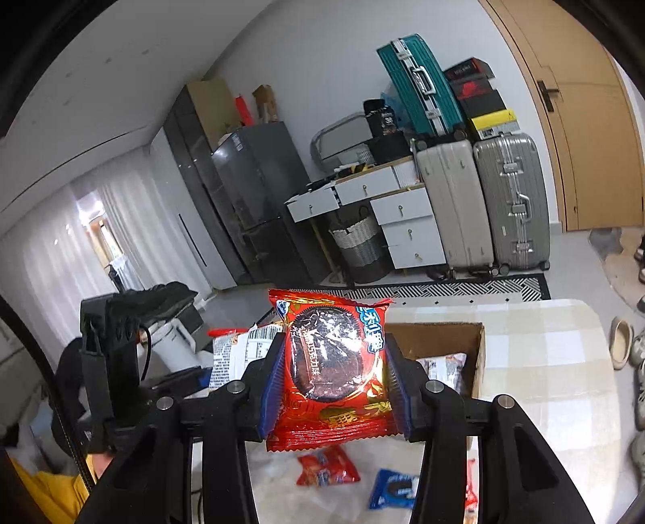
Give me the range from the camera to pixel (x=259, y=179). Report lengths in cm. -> I'd estimate 176.8 cm.
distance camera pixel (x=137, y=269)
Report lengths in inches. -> Roughly 102.0 in from the viewpoint.
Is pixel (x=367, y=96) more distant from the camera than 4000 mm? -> No.
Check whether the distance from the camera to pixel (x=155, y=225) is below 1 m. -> No.
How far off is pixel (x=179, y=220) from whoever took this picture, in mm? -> Estimated at 2906 mm.
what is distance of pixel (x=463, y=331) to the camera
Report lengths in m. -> Close to 0.341 m.
